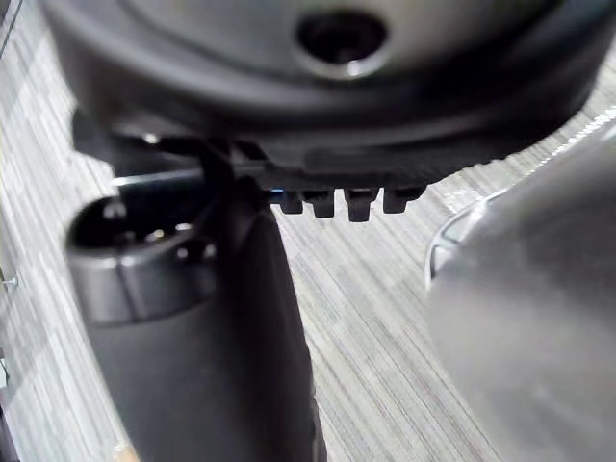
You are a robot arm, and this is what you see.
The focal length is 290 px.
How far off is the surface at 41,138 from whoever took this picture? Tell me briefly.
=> The surface at 41,138 sits 1126 millimeters from the camera.
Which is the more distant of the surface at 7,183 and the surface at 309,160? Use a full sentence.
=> Seen from the camera, of the surface at 7,183 and the surface at 309,160 the further one is the surface at 7,183.
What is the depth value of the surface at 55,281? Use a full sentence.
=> Along the camera's viewing axis, the surface at 55,281 is 1216 millimeters out.
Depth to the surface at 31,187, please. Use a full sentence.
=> In camera coordinates, the surface at 31,187 has a depth of 1210 millimeters.
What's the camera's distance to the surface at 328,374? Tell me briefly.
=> The surface at 328,374 is at a depth of 732 millimeters.
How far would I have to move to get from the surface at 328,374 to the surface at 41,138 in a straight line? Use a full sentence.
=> The segment joining the surface at 328,374 and the surface at 41,138 has a length of 1389 millimeters.
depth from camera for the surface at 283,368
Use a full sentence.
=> Seen from the camera, the surface at 283,368 lies at a depth of 68 millimeters.
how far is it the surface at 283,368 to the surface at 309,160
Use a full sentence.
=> The 3D distance between the surface at 283,368 and the surface at 309,160 comes to 48 millimeters.
